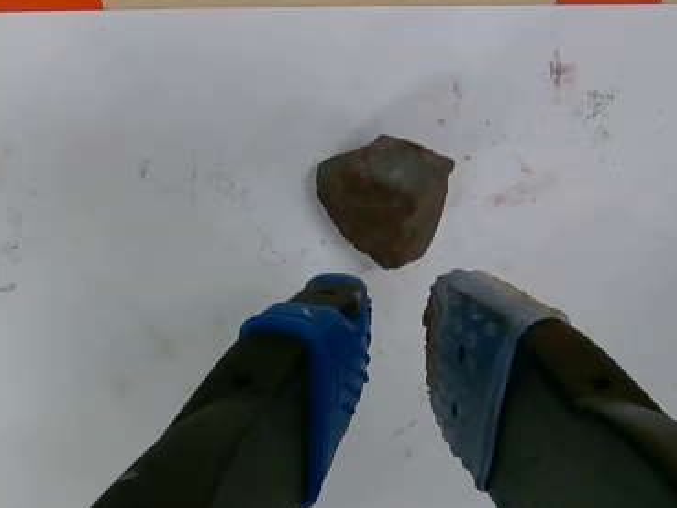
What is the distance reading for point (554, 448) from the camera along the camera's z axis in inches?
4.34

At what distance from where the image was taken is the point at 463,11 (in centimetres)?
13.5

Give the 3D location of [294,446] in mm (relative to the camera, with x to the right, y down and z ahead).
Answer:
(-7, 32, 119)

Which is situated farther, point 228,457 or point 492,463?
point 492,463

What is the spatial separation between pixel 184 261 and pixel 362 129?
1.83 inches

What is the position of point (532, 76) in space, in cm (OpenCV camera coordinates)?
(3.7, -3.4, 14.1)

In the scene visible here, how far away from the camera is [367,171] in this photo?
131mm

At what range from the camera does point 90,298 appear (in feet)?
0.512

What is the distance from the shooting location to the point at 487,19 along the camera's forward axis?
0.136 meters

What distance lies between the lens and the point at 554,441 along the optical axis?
110 millimetres

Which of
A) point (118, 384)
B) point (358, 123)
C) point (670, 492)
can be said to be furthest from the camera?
point (118, 384)

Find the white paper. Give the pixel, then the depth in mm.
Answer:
[21, 222], 147 mm

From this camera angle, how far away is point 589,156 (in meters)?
0.149

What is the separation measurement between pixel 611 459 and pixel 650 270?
0.259 ft

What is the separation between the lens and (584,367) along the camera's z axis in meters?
0.112

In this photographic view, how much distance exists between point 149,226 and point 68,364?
1.60 inches

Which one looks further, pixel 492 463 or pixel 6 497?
pixel 6 497

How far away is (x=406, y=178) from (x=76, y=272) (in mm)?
74

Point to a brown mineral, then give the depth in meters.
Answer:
(384, 197), 0.130 meters
